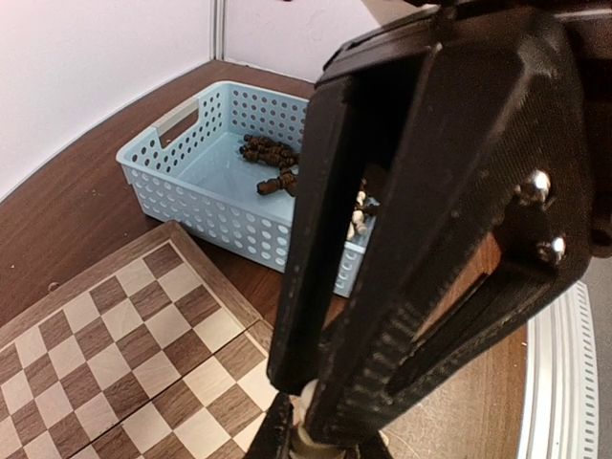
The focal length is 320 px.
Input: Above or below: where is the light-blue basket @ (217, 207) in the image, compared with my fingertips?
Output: above
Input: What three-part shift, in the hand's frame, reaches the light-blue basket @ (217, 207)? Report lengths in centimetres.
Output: left 8.7 cm / up 0.0 cm / forward 19.3 cm
